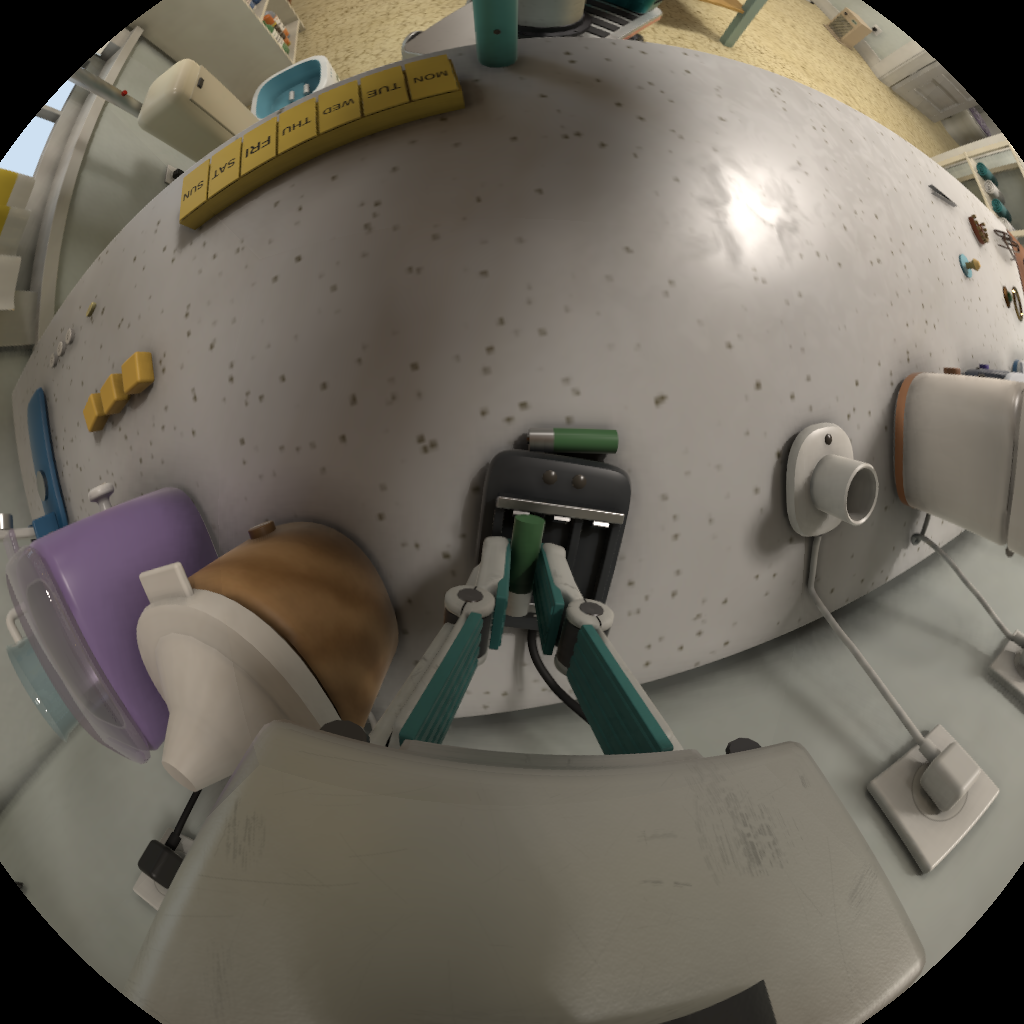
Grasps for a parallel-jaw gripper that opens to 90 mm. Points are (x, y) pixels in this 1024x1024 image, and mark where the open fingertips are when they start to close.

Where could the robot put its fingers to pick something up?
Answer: [[139, 345], [147, 403]]

